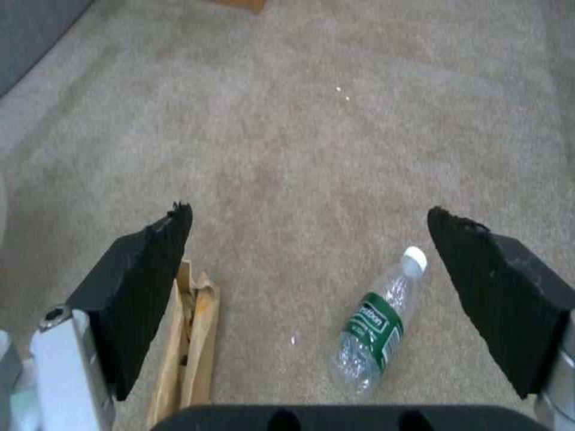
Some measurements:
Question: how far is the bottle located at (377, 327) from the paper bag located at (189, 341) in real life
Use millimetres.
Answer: Roughly 236 mm.

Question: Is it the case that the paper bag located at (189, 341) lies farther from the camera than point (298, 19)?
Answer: no

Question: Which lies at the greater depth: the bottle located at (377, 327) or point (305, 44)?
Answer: Point (305, 44), I'd say.

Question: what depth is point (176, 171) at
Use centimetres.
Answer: I'd say 53.2 cm.

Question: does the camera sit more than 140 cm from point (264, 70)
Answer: no

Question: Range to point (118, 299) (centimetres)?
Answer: 7.6 cm from the camera.

